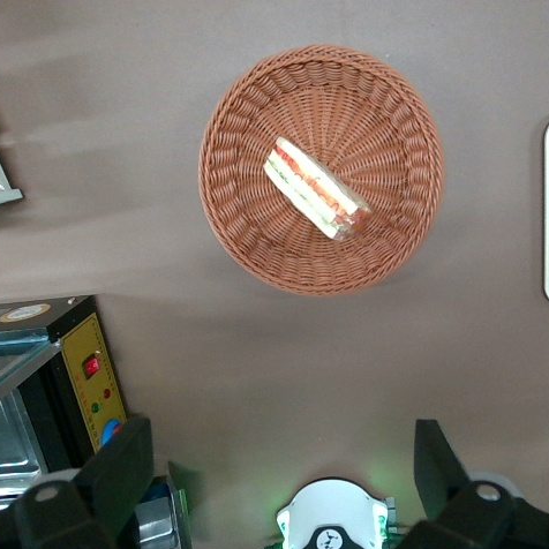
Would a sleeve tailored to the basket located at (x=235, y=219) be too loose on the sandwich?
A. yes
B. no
A

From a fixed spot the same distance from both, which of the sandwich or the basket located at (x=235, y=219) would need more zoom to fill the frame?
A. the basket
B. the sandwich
B

